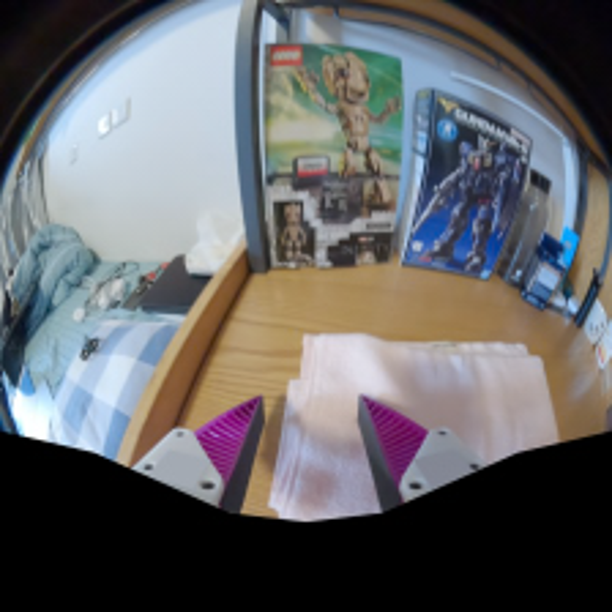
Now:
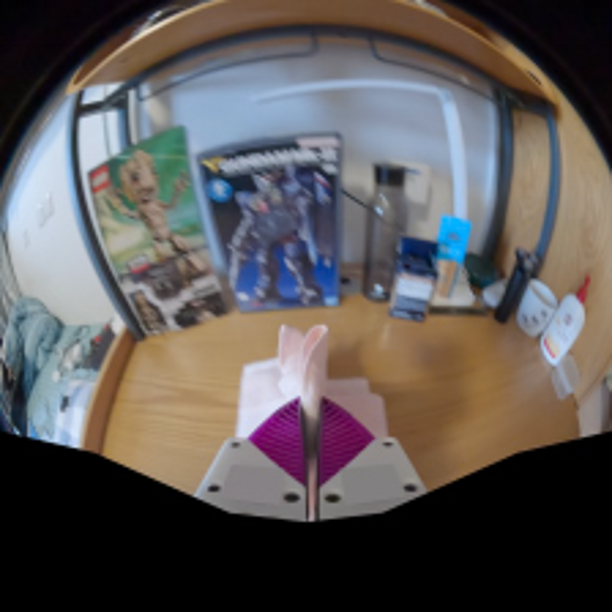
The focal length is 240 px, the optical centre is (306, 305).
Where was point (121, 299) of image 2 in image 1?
[260, 207]
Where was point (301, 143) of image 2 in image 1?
[512, 131]
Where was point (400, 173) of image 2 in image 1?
[547, 183]
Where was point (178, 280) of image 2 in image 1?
[357, 203]
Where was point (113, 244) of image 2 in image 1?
[279, 131]
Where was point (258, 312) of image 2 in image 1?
[419, 268]
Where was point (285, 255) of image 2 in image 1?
[475, 215]
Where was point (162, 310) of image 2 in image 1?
[318, 236]
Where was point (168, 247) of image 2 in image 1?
[360, 160]
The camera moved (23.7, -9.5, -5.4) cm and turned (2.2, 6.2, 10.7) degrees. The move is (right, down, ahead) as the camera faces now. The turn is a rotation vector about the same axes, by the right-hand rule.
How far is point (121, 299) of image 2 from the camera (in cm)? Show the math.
Same point in image 1: (260, 207)
Lens distortion: too large to triangulate
Estimated depth ≈ 35.5 cm
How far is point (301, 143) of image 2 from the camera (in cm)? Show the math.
Same point in image 1: (512, 131)
Lens distortion: too large to triangulate
Estimated depth ≈ 24.9 cm
